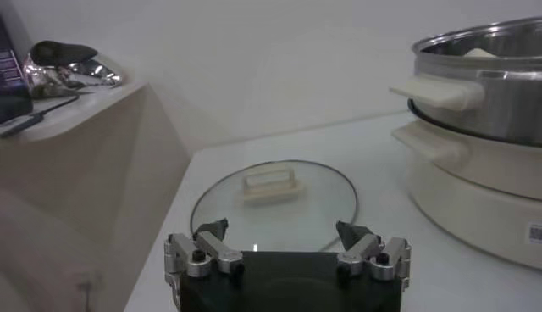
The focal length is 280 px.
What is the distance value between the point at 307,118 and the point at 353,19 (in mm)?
251

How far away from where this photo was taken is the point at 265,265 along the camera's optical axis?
0.152m

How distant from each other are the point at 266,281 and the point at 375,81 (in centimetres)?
66.2

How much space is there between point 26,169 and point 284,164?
0.705 metres

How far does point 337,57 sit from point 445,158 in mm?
443

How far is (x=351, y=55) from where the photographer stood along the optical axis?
2.175 feet

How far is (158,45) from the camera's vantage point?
2.071 ft

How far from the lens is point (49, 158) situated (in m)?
0.733

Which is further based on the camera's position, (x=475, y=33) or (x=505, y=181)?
(x=475, y=33)

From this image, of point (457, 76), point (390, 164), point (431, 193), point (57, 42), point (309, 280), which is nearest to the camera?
point (309, 280)

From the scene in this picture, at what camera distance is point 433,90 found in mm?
270

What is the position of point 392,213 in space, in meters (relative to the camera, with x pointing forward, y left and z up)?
(0.412, -0.178, -0.083)

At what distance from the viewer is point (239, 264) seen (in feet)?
0.482

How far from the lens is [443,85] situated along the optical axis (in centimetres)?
27.0

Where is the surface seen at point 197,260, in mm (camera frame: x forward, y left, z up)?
(148, 40, -55)

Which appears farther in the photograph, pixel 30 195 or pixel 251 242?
pixel 30 195

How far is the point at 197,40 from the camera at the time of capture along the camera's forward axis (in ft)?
2.070

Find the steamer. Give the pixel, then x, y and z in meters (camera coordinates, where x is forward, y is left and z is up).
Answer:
(483, 86), at (0.249, -0.190, 0.064)
